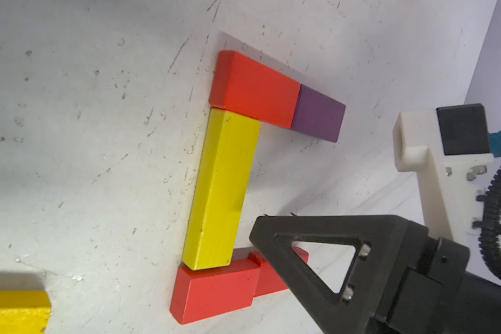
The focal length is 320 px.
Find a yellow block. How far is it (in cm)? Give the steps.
Position in the image: (230, 142)
Edge pixels: (205, 268), (236, 114)
Apparent span = √((236 - 205)² + (268 - 114)²) = 157 px
Actual span ≈ 8.8 cm
Depth = focal length · actual span / apparent span = 320 · 8.8 / 157 = 17.9 cm
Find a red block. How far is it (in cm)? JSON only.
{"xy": [214, 291], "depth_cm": 20.4}
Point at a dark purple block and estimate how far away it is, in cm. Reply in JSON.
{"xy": [318, 110], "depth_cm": 23.0}
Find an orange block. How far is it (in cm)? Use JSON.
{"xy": [252, 91], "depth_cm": 18.3}
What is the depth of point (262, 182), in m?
0.230
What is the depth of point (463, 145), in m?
0.182
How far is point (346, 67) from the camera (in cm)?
26.4
